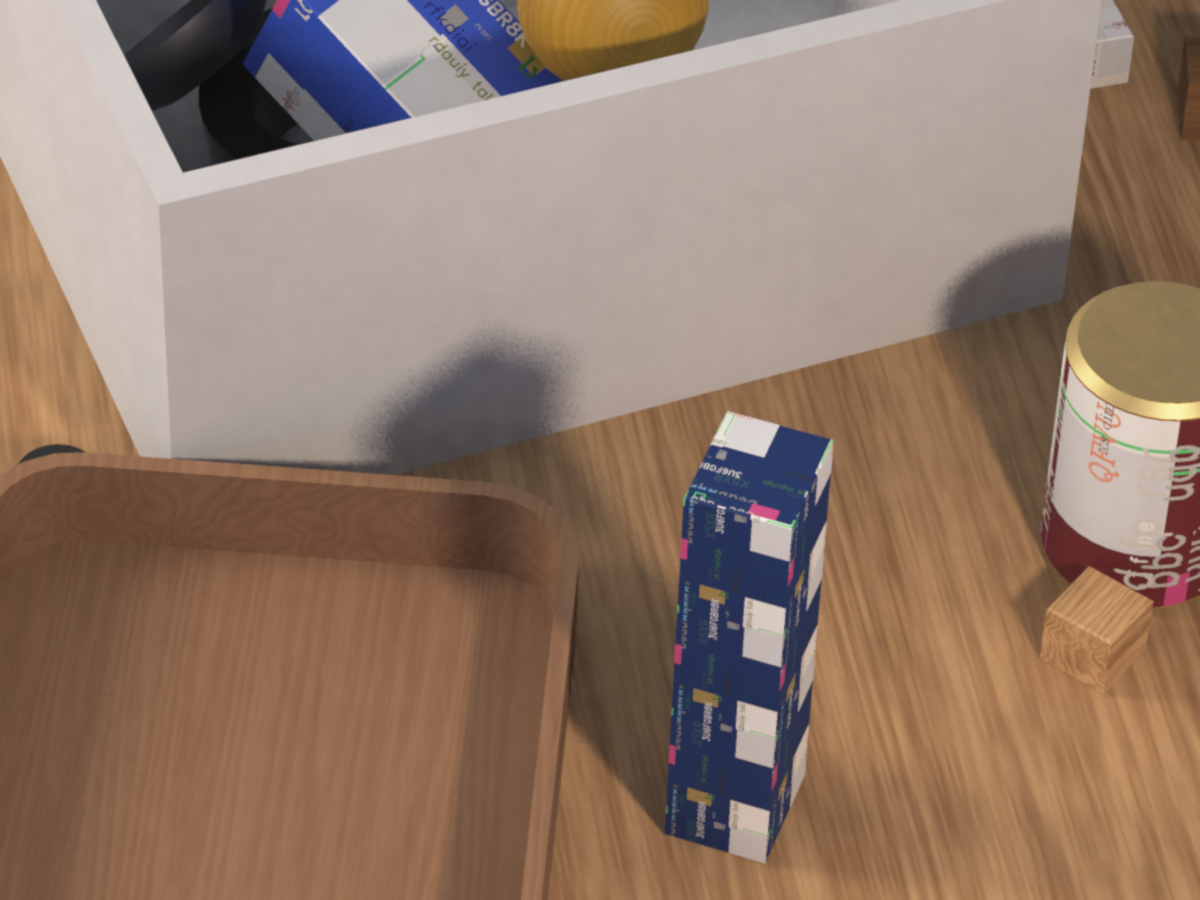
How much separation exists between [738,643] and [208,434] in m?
0.26

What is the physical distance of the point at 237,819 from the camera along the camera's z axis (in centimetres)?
176.7

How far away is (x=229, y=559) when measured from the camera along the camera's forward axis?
1.86 meters

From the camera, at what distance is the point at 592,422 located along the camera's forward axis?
1.92m

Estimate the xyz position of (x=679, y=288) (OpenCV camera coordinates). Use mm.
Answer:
(31, -63, 1887)

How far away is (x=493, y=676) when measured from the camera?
1.82 meters

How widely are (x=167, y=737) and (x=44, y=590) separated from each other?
0.09 metres

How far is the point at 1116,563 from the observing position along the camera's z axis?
1837 millimetres

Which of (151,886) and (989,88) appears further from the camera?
(989,88)

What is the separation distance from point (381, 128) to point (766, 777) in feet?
0.92

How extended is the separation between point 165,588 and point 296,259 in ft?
0.47

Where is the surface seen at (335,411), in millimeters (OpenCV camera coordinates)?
(-101, -15, 1861)

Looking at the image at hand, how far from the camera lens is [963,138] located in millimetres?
1891

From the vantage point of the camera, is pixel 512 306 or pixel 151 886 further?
pixel 512 306

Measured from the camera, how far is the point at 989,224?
6.334ft

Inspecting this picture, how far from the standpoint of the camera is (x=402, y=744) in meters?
1.79
